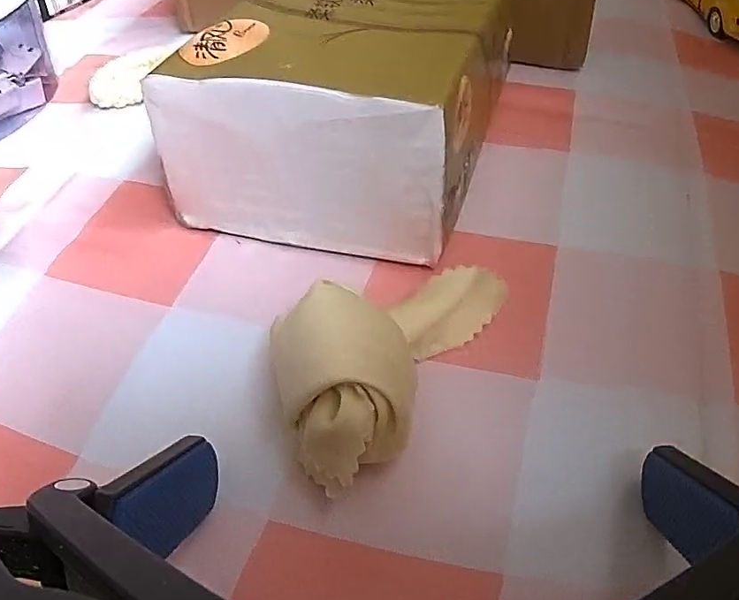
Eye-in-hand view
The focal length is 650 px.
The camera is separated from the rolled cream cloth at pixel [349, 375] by 0.140 m.
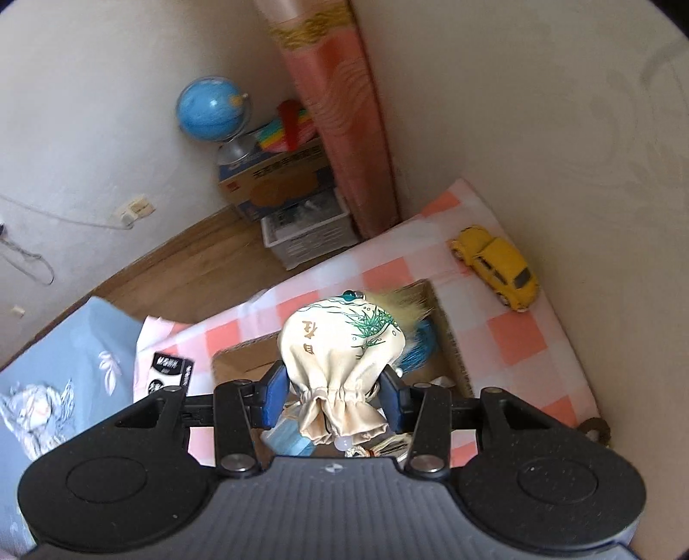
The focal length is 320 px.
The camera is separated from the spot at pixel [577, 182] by 0.192 m.
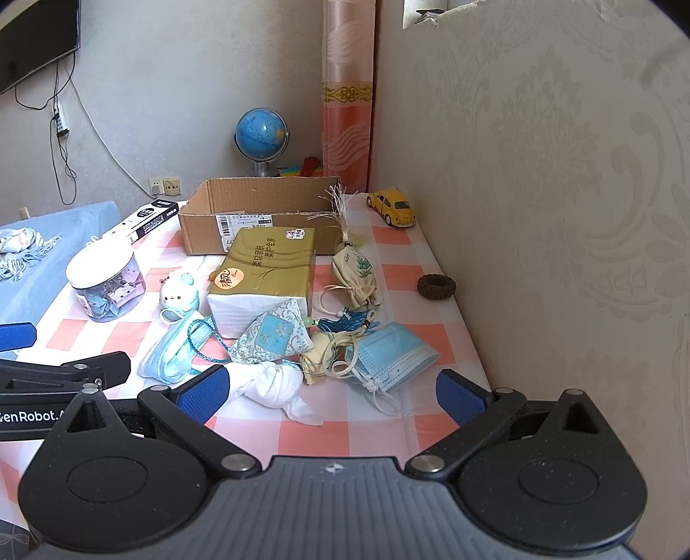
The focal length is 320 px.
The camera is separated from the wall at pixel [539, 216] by 0.218 m.
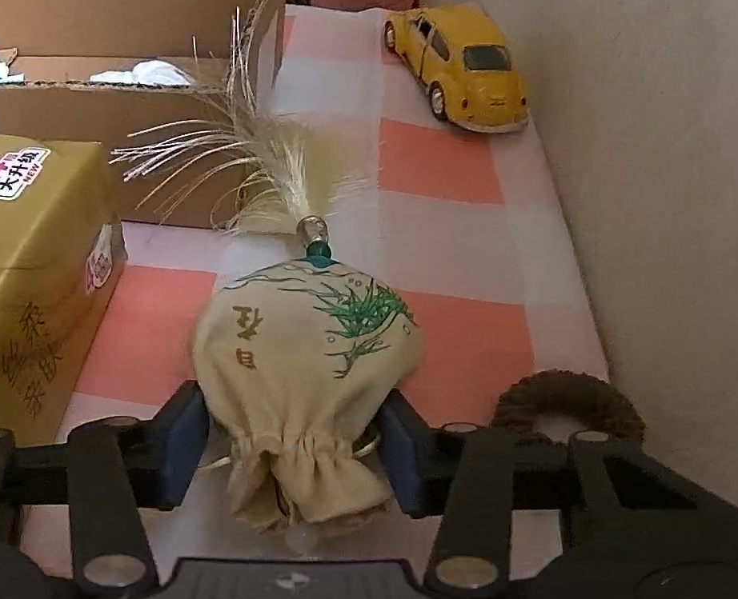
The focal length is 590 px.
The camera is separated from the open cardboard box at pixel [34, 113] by 0.173 m.
